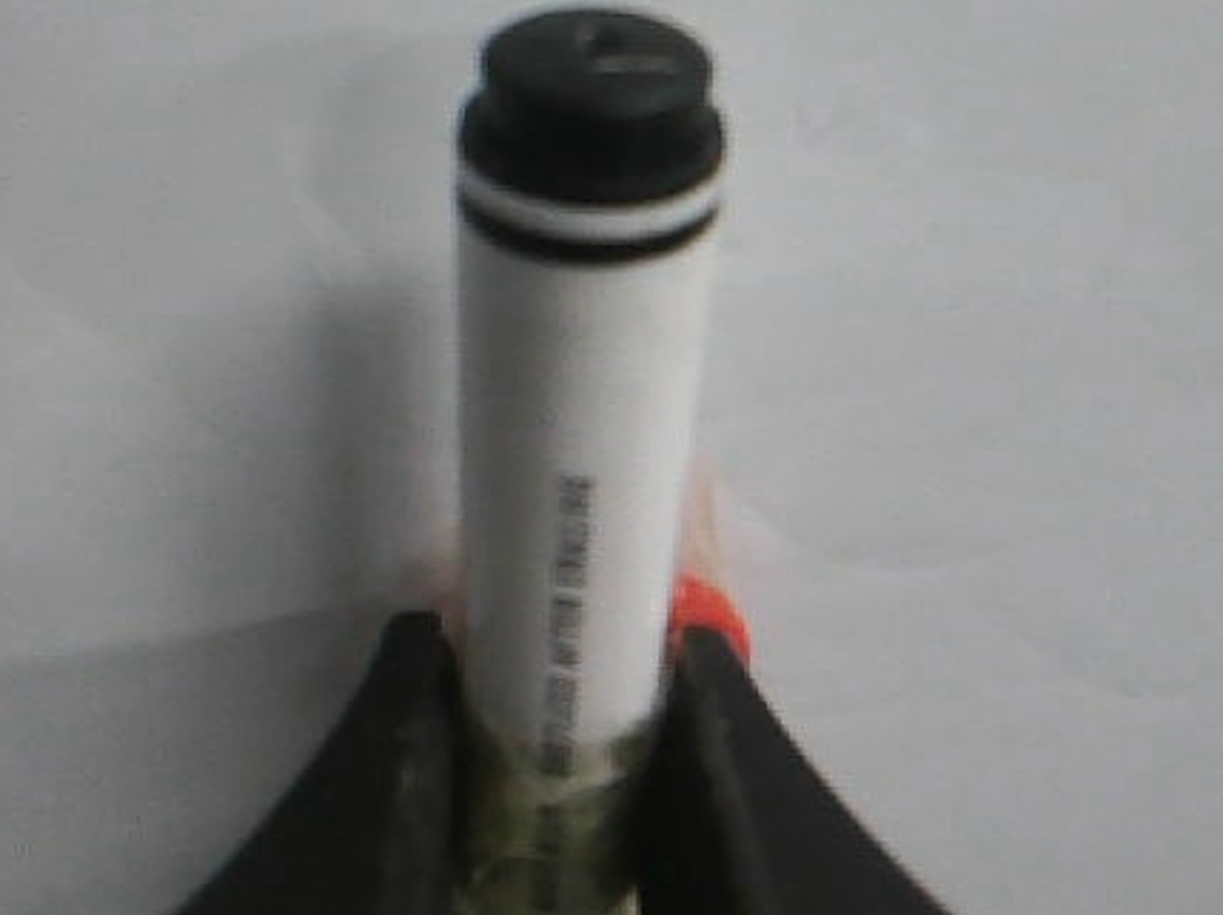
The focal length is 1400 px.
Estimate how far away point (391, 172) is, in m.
0.12
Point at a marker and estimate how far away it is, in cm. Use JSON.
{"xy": [594, 132], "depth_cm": 7.4}
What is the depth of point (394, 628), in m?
0.11
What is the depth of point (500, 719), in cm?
9.7
